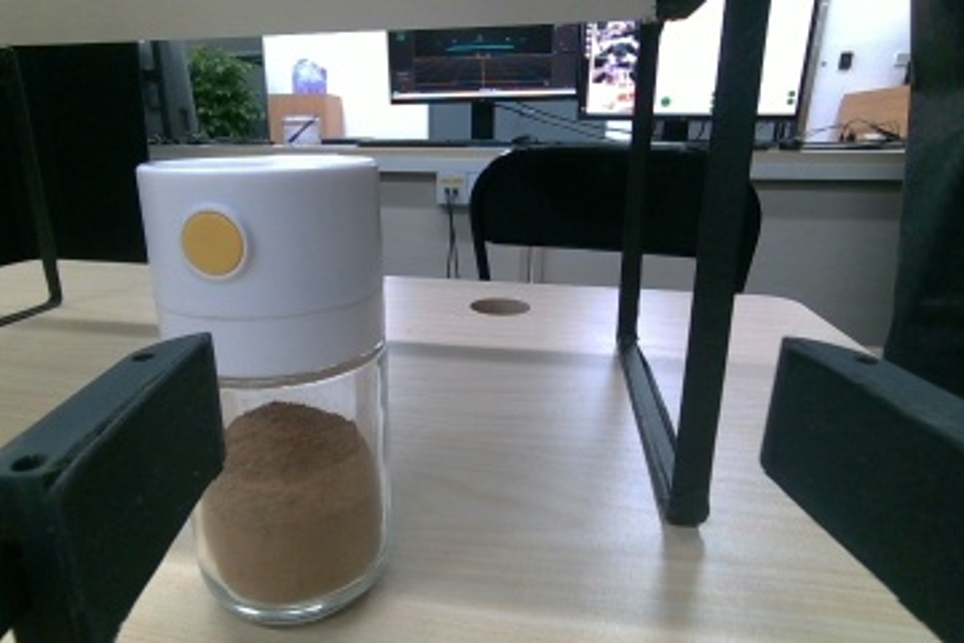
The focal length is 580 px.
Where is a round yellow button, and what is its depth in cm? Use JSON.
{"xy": [212, 234], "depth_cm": 12.6}
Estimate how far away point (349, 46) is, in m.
4.47
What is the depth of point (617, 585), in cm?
18.4
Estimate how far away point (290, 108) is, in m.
4.48
